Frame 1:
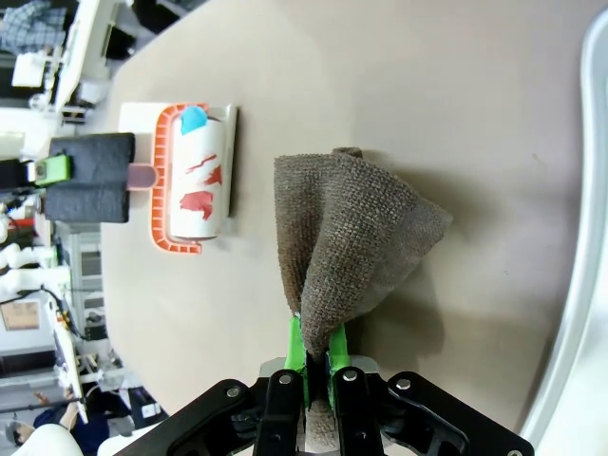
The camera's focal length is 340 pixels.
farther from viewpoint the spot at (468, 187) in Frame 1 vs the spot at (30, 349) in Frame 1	spot at (30, 349) in Frame 1
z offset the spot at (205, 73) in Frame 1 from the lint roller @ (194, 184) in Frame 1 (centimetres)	7.7
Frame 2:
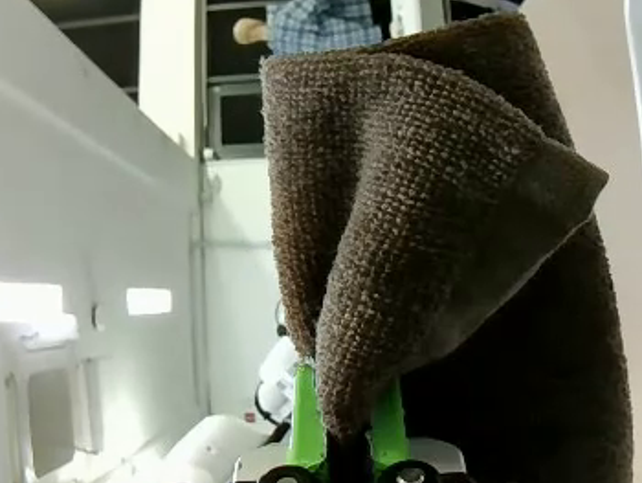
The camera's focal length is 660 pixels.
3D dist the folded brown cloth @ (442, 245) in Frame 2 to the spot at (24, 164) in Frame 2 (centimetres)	325.2
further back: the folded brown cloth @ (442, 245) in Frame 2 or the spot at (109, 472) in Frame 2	spot at (109, 472) in Frame 2
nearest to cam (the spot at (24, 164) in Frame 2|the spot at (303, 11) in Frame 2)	spot at (24, 164) in Frame 2
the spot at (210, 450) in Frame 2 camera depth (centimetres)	110.6
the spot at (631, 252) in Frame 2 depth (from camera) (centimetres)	56.4
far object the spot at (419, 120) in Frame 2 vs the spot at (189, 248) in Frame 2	spot at (189, 248) in Frame 2
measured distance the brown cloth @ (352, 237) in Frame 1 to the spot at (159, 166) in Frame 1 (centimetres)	23.3
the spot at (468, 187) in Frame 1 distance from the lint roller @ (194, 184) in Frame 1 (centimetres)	21.0
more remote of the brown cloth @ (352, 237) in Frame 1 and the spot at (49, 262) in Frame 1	spot at (49, 262) in Frame 1
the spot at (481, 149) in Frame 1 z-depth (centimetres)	17.1
